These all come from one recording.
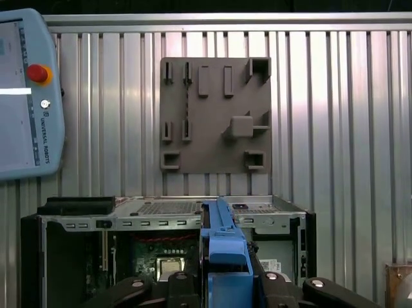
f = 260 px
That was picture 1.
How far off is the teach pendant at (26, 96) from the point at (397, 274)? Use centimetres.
About 74.7cm.
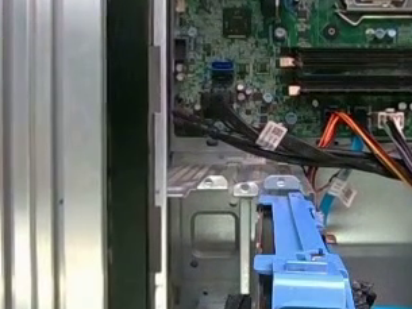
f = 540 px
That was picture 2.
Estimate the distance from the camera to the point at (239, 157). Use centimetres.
The camera is 41.2cm from the point at (239, 157).
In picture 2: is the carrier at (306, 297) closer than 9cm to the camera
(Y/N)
N
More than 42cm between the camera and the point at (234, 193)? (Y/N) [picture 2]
N
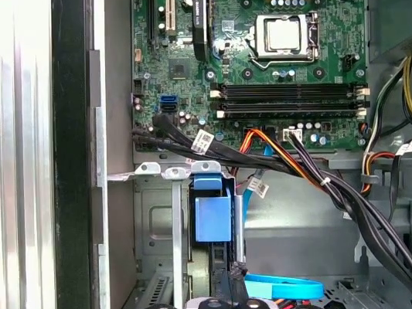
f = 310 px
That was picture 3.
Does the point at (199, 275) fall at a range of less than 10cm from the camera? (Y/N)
N
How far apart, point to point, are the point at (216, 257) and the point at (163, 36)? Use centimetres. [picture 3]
I'd say 23.8cm.
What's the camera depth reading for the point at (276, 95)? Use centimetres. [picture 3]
It's roughly 31.3cm from the lens.
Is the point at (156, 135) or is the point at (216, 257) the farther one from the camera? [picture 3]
That's the point at (156, 135).
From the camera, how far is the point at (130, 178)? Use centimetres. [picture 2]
25.4cm, roughly.
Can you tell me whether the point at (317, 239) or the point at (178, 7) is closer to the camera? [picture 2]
The point at (317, 239).
